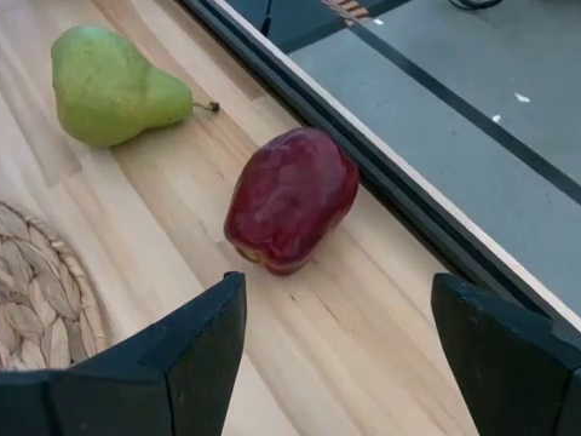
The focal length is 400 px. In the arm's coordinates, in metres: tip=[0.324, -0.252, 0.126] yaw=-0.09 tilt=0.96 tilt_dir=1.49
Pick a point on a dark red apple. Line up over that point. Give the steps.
Dark red apple: pixel (299, 179)
Where the gripper would land: (328, 385)
Error right in the image ≈ -0.016 m
Error up in the image ≈ 0.092 m
Image right, in the arm's axes = (cos(yaw), sin(yaw)) = (cos(-0.09), sin(-0.09)) = (0.996, -0.090)
Image up, in the arm's axes = (-sin(yaw), cos(yaw)) = (0.090, 0.996)
Move = error right × image right + error up × image up = -0.016 × (0.996, -0.090) + 0.092 × (0.090, 0.996) = (-0.008, 0.093) m
Goal = tip + move = (0.324, -0.252) + (-0.008, 0.093) = (0.316, -0.159) m
Length of the move = √((-0.008)² + 0.093²) = 0.093 m
Lined up to begin with (within 0.02 m)? 0.093 ≥ 0.02, so no
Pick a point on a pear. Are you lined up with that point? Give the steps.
Pear: pixel (121, 98)
Where the gripper would land: (328, 385)
Error right in the image ≈ -0.137 m
Error up in the image ≈ 0.167 m
Image right, in the arm's axes = (cos(yaw), sin(yaw)) = (cos(-0.09), sin(-0.09)) = (0.996, -0.090)
Image up, in the arm's axes = (-sin(yaw), cos(yaw)) = (0.090, 0.996)
Move = error right × image right + error up × image up = -0.137 × (0.996, -0.090) + 0.167 × (0.090, 0.996) = (-0.121, 0.179) m
Goal = tip + move = (0.324, -0.252) + (-0.121, 0.179) = (0.203, -0.073) m
Length of the move = √((-0.121)² + 0.179²) = 0.216 m
Lined up (within 0.02 m)? 0.216 ≥ 0.02, so no
